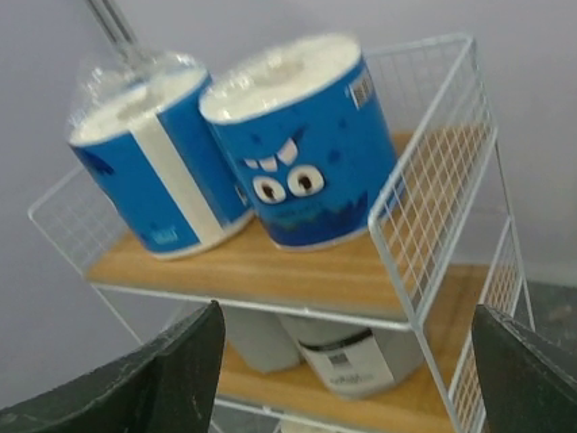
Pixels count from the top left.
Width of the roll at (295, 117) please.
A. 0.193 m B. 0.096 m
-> B
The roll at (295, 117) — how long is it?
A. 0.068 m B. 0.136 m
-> B
